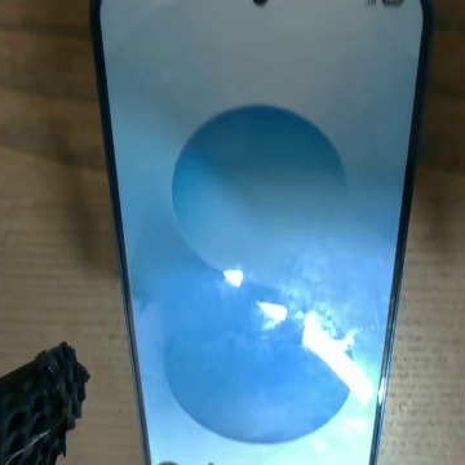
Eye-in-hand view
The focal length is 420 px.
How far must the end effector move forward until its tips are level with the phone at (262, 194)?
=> 2.6 cm more.
